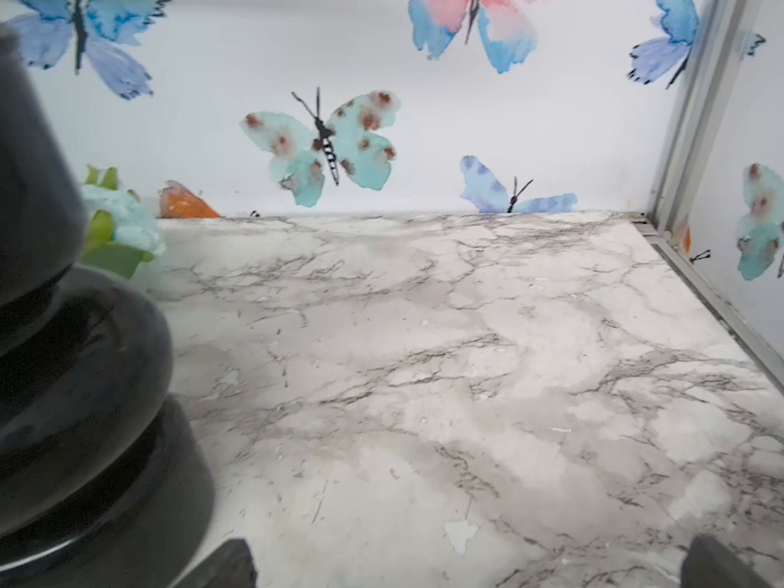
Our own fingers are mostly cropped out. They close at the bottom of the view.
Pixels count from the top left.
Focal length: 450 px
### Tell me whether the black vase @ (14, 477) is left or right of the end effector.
The black vase @ (14, 477)? left.

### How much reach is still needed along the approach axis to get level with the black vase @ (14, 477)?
2.3 centimetres in the pointing direction.

